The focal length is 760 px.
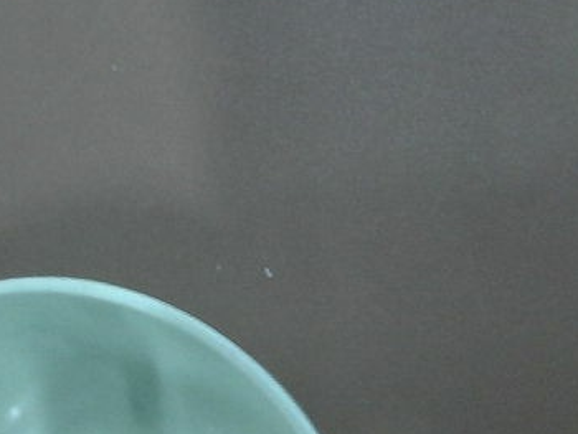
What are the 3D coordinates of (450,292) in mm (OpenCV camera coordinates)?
(41, 19, 193)

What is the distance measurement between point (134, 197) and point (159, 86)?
0.103ft

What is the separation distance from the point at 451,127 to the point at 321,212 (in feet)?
0.131

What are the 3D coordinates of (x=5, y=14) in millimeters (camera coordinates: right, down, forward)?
(-83, -59, 225)

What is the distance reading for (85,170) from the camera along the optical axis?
0.706ft

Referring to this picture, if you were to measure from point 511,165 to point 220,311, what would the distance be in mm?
84

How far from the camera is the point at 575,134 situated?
0.626 feet

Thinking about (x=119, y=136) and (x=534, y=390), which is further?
(x=119, y=136)

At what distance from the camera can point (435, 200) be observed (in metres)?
0.196

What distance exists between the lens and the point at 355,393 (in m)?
0.194

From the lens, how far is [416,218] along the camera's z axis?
19.6 centimetres

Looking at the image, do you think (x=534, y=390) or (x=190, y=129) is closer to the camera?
(x=534, y=390)

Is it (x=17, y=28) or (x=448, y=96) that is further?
(x=17, y=28)

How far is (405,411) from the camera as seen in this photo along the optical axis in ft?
0.629

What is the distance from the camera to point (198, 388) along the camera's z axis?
189 mm

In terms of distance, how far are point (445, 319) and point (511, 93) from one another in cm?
6.0

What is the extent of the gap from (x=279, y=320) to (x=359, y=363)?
23 mm

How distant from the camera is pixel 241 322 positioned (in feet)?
0.663

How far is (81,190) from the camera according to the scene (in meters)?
0.215

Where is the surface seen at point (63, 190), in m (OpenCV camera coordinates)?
(-0.064, -0.007, 0.216)

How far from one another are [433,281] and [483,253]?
0.56 inches
